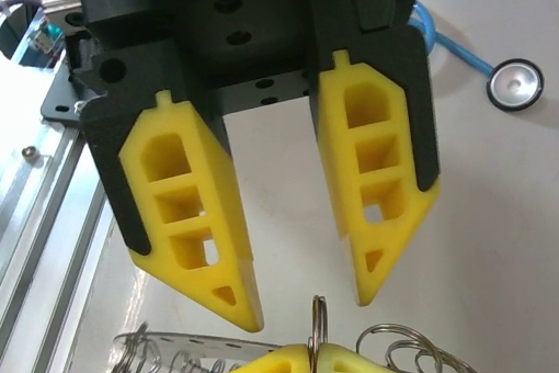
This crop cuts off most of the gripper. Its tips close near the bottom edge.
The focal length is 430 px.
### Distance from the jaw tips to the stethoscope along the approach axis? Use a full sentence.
The fingertips would draw even with the stethoscope after a forward move of 12.4 in.

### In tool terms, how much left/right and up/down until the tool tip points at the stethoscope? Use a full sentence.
You point straight at the stethoscope after moving 6.9 in to the right and 0.3 in up.

